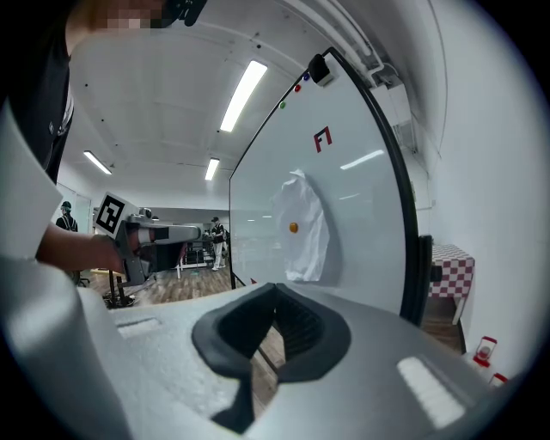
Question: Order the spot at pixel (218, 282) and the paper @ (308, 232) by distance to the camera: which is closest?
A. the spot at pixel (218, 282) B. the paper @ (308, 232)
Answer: B.

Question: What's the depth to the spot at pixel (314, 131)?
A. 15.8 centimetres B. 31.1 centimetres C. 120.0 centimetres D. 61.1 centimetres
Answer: B.

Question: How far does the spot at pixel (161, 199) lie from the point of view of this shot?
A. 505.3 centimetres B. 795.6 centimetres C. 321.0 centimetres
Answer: C.

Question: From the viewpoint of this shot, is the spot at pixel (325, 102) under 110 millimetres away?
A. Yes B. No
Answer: B.

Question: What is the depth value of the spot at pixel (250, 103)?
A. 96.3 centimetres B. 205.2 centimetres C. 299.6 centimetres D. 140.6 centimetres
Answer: B.

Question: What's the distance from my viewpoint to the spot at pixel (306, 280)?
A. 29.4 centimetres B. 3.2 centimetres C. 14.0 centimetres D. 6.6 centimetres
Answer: A.

